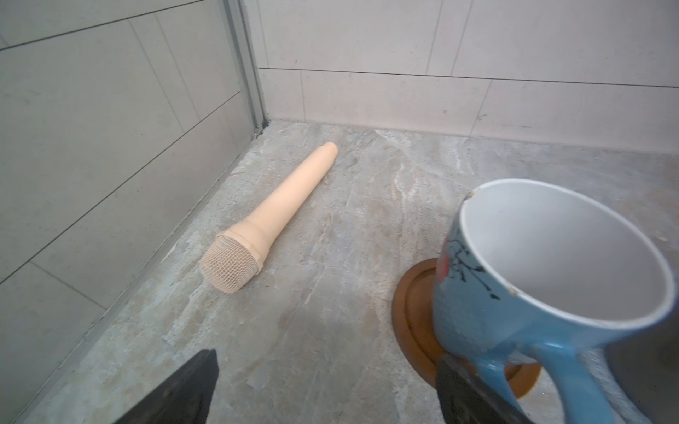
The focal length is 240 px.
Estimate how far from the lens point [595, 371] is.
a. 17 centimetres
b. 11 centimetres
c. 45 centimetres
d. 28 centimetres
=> a.
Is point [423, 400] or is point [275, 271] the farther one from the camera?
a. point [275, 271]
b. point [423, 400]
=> a.
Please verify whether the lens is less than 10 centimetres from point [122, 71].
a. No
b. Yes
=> a.
